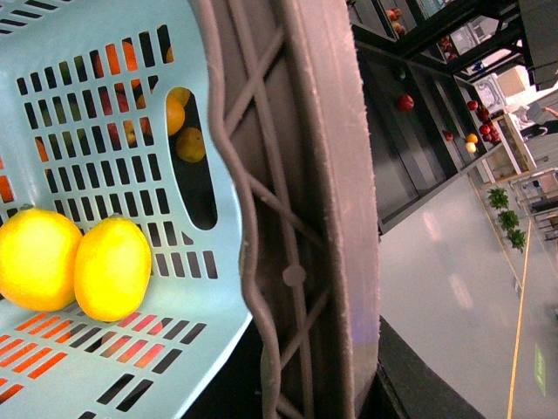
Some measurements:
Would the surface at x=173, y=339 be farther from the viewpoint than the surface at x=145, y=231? no
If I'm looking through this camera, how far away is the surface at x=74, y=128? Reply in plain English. The surface at x=74, y=128 sits 11.0 inches from the camera.
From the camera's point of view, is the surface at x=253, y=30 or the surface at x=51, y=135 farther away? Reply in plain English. Checking the surface at x=51, y=135 against the surface at x=253, y=30, the farther from the camera turns out to be the surface at x=51, y=135.
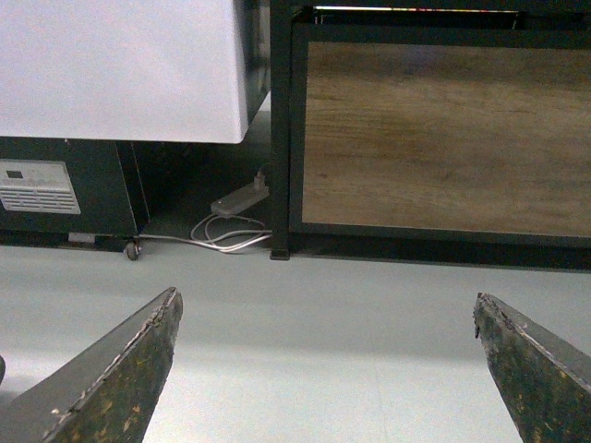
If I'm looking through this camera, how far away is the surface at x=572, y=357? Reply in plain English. The surface at x=572, y=357 sits 2.9 inches from the camera.
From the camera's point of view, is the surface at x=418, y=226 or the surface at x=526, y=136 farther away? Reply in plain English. Checking the surface at x=526, y=136 against the surface at x=418, y=226, the farther from the camera turns out to be the surface at x=418, y=226.
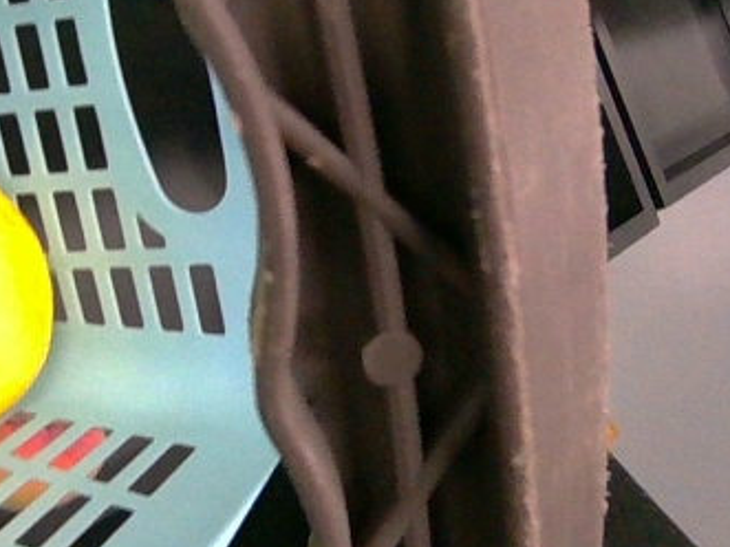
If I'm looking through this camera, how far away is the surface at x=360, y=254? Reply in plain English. The surface at x=360, y=254 sits 2.8 inches from the camera.
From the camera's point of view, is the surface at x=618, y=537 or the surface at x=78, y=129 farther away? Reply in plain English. Checking the surface at x=78, y=129 against the surface at x=618, y=537, the farther from the camera turns out to be the surface at x=78, y=129.
